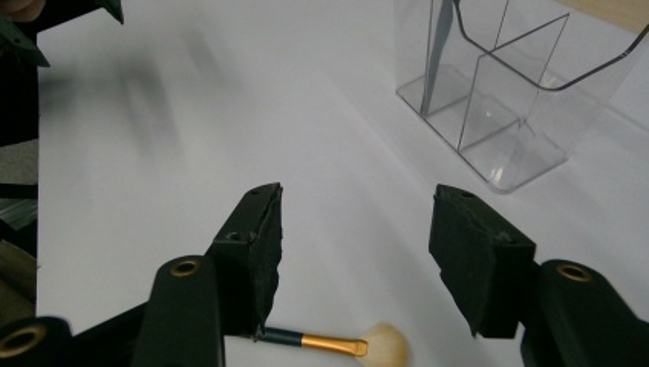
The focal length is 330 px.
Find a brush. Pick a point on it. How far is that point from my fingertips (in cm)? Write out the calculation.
Where the fingertips would meet: at (350, 209), depth: about 11.2 cm
Brush: at (380, 349), depth: about 17.1 cm
Ahead = object depth - fingertip depth = 17.1 - 11.2 = 5.9 cm
Right of the fingertips: about 2.0 cm
Down from the fingertips: about 7.7 cm
Straight-line distance = sqrt(ahead^2 + right^2 + down^2) = sqrt(5.9^2 + 2.0^2 + 7.7^2) = 9.9 cm
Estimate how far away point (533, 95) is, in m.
0.150
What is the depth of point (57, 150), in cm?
32.3
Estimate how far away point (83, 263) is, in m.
0.244
